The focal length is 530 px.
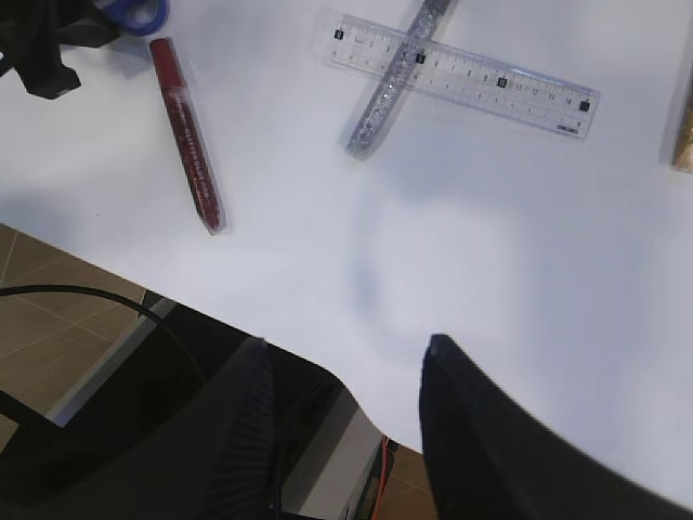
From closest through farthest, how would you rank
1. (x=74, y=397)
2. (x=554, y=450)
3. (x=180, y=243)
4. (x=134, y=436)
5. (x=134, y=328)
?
(x=554, y=450) → (x=180, y=243) → (x=134, y=436) → (x=74, y=397) → (x=134, y=328)

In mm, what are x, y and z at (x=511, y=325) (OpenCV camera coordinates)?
(101, 53, 330)

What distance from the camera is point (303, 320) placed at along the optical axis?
1.156ft

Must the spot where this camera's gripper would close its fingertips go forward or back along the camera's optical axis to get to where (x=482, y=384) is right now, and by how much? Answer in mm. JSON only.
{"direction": "back", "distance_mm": 28}

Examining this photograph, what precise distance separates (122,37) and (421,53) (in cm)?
20.3

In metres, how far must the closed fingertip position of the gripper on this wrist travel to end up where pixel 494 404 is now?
0.042

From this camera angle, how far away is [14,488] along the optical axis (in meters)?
0.406

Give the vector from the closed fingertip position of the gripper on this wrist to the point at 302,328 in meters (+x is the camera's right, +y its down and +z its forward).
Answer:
(-0.029, 0.033, 0.232)

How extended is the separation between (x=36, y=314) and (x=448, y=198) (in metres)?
1.288

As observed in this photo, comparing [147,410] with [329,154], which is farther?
[147,410]

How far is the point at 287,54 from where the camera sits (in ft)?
1.130

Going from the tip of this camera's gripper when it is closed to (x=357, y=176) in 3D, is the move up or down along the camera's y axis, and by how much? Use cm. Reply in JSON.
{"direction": "up", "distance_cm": 6.7}

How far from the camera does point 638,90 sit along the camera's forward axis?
12.22 inches

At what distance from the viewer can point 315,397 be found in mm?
827

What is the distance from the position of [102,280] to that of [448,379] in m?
1.288

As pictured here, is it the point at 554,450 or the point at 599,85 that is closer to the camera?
the point at 554,450

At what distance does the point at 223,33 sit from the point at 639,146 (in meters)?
0.267

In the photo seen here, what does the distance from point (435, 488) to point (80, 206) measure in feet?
1.140

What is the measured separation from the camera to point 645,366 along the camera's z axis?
1.041 feet

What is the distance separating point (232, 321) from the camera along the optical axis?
14.19 inches

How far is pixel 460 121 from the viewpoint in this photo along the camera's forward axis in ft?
1.077

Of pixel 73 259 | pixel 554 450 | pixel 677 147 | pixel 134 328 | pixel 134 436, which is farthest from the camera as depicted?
pixel 73 259

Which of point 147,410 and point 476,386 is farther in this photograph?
point 147,410

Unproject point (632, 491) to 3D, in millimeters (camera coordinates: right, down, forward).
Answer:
(34, 30, 64)

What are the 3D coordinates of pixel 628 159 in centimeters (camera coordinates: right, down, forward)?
(16.4, -4.7, 31.3)

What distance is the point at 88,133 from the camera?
37.2cm

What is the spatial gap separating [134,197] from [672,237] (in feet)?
1.121
